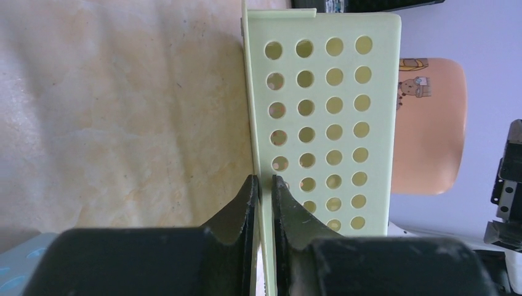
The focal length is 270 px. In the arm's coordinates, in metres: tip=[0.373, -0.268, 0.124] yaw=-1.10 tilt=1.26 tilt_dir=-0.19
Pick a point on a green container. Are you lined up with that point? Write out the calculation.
Green container: pixel (333, 111)
Going straight down, the gripper lands at: (137, 172)
Gap right in the image ≈ 0.015 m
Gap up in the image ≈ 0.039 m
Image right, in the arm's axes = (cos(yaw), sin(yaw)) = (cos(-1.10), sin(-1.10)) = (0.454, -0.891)
Image up, in the arm's axes = (-sin(yaw), cos(yaw)) = (0.891, 0.454)
Move = gap right · image right + gap up · image up = 0.015 · (0.454, -0.891) + 0.039 · (0.891, 0.454) = (0.042, 0.004) m
Goal = tip + move = (0.373, -0.268) + (0.042, 0.004) = (0.415, -0.264) m
Length of the move = √(0.042² + 0.004²) = 0.042 m
Lined up (within 0.02 m)? 0.042 ≥ 0.02, so no
